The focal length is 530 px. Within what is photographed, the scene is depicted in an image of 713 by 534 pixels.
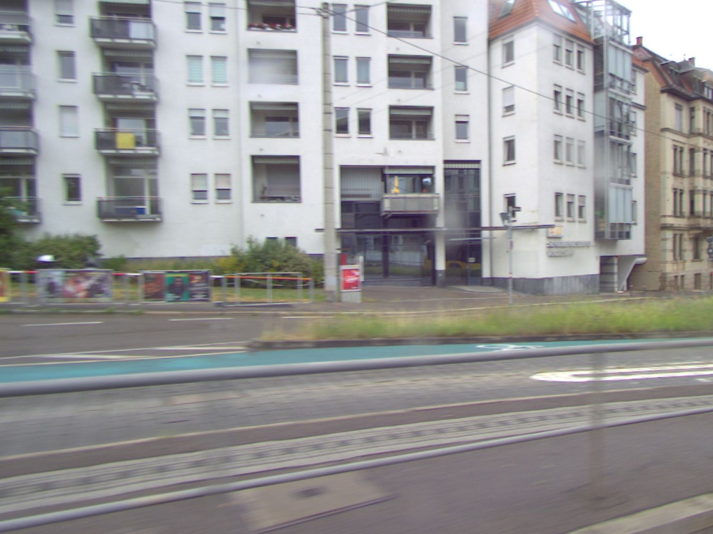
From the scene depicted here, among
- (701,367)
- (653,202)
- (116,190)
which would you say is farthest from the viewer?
(653,202)

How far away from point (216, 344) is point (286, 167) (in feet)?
74.1

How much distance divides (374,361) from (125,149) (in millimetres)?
25360

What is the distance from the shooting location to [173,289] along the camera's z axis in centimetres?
1557

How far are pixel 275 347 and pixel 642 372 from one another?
19.1ft

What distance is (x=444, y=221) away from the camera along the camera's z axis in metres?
31.1

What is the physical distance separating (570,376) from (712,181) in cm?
4522

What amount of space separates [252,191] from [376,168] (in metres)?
7.12

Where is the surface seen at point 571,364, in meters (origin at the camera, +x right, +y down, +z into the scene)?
(3.36, 1.46, 7.87)

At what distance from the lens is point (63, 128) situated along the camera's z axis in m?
29.6

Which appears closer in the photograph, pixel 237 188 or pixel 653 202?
pixel 237 188

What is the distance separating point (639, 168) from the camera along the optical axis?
1411 inches

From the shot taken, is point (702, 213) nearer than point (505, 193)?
No

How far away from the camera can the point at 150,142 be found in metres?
29.3

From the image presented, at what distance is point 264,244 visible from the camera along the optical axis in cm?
2765

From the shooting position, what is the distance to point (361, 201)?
101 feet

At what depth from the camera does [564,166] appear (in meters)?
30.2

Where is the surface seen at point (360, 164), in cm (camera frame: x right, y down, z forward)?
(27, -564, 3013)

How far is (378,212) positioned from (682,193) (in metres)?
27.0

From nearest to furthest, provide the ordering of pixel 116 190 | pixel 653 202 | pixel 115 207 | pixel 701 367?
1. pixel 701 367
2. pixel 115 207
3. pixel 116 190
4. pixel 653 202

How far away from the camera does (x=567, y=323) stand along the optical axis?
10.9 meters

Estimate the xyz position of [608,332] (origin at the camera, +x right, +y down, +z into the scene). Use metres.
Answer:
(5.46, 1.35, 10.87)

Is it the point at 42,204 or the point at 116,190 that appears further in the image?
the point at 116,190
